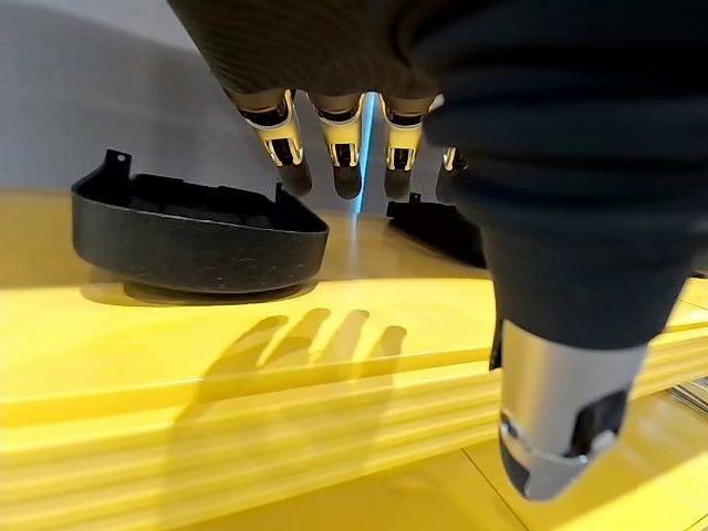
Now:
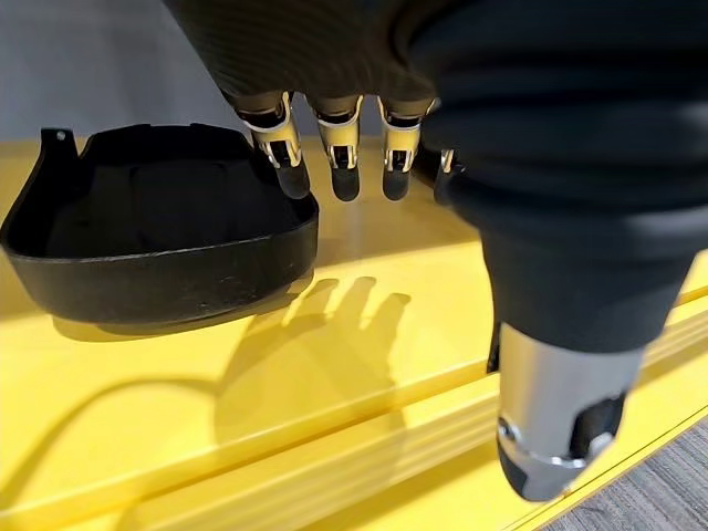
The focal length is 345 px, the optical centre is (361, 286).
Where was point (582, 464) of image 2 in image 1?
on the gripper
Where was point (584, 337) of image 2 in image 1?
on the gripper
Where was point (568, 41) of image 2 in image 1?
on the gripper
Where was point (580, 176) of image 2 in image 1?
on the gripper
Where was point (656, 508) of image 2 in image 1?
out of view
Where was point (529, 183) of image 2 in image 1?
on the gripper
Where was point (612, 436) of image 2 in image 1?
on the gripper
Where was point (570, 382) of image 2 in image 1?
on the gripper
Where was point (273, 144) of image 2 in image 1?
on the gripper
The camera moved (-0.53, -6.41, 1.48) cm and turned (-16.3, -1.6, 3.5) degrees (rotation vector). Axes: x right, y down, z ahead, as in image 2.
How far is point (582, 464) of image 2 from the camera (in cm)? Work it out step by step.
In image 1: it moves with the camera, so can't triangulate
Depth ≈ 7.3 cm
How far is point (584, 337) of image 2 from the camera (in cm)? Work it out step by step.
In image 1: it moves with the camera, so can't triangulate
Depth ≈ 6.1 cm
